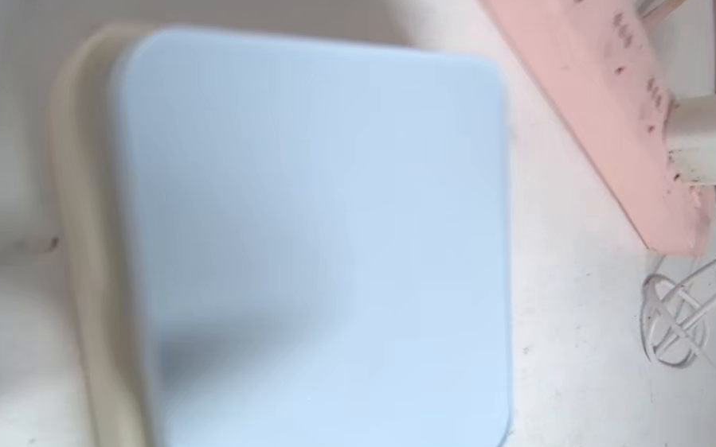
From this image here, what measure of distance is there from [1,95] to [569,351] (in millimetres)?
273

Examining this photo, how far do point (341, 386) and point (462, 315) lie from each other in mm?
52

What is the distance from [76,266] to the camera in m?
0.124

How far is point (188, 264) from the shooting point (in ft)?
0.364

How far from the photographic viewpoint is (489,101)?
179 mm

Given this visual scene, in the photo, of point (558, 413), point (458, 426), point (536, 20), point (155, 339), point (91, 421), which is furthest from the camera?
point (558, 413)

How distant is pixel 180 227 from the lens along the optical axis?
0.110m

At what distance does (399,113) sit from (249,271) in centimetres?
6.1

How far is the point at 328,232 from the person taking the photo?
0.446 ft

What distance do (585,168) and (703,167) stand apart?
0.056 meters

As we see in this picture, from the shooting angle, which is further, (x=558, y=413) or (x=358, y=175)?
(x=558, y=413)

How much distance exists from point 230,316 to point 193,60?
0.051m

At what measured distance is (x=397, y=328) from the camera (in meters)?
0.153

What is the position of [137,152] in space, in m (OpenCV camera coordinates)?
(-0.043, -0.013, 0.103)

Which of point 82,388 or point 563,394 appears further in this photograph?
point 563,394

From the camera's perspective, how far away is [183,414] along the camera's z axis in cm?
11.0

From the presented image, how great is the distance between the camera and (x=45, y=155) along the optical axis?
0.120 meters

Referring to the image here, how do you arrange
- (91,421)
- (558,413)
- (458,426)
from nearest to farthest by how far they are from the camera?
(91,421) < (458,426) < (558,413)

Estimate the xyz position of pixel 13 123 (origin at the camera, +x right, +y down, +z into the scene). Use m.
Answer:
(-0.076, -0.020, 0.115)

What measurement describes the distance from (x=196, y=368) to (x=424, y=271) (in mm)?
74

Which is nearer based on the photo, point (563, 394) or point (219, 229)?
point (219, 229)

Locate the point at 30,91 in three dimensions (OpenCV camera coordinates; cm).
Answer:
(-7.3, -2.8, 11.7)

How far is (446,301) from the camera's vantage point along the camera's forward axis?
0.168 m
